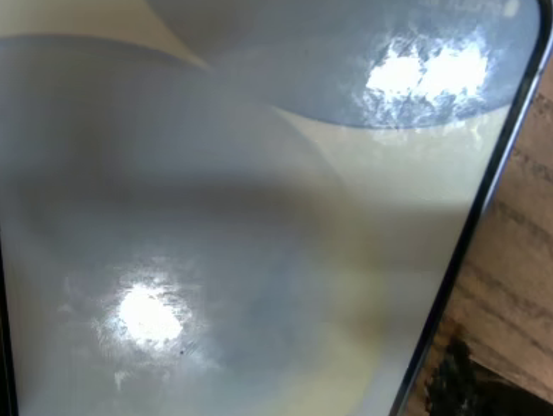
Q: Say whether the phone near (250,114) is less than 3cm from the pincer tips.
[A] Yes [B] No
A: B
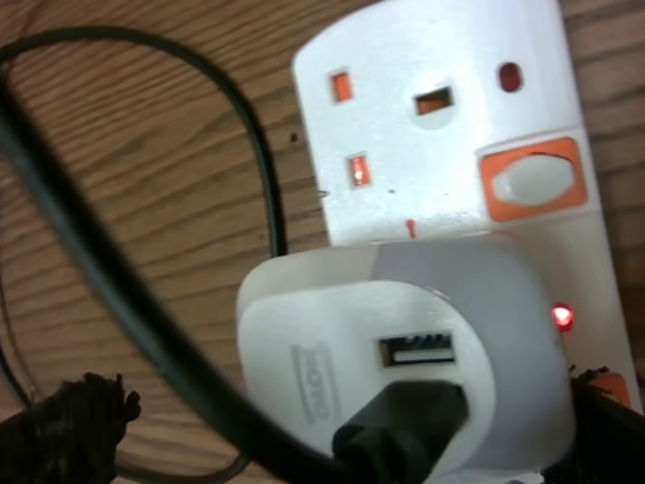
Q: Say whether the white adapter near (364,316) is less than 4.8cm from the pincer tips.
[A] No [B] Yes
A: B
